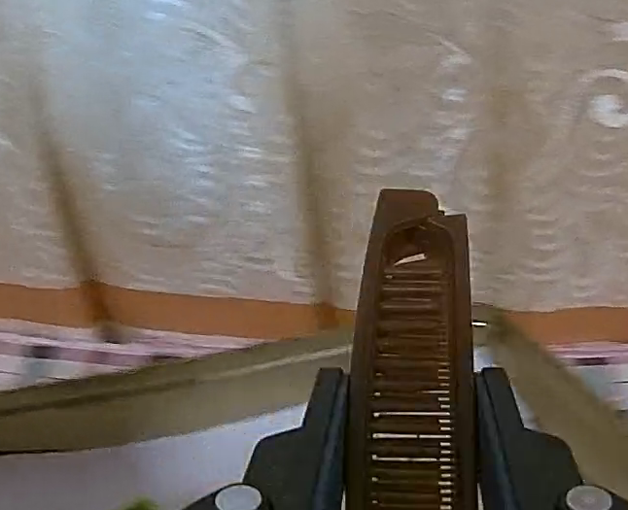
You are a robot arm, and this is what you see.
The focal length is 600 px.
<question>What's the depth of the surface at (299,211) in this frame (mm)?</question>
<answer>322 mm</answer>
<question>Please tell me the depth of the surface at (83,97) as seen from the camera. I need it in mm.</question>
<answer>307 mm</answer>
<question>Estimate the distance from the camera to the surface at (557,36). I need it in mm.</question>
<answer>250 mm</answer>
